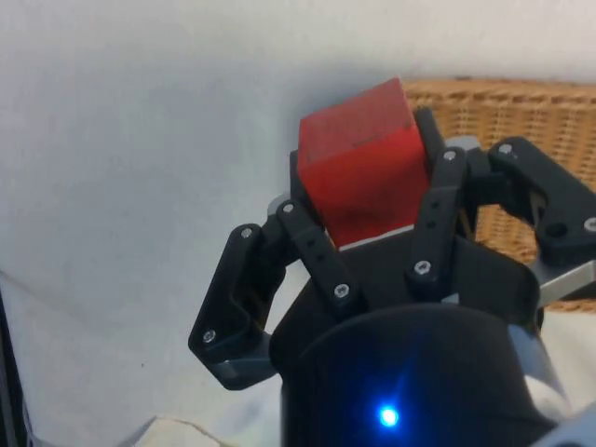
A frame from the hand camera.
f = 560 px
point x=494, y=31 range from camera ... 37 centimetres
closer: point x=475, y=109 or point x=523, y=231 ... Point x=475, y=109
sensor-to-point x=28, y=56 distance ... 38 centimetres
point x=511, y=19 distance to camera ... 37 centimetres
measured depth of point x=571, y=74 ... 39 centimetres
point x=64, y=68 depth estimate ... 38 centimetres
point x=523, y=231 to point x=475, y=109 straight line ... 13 centimetres
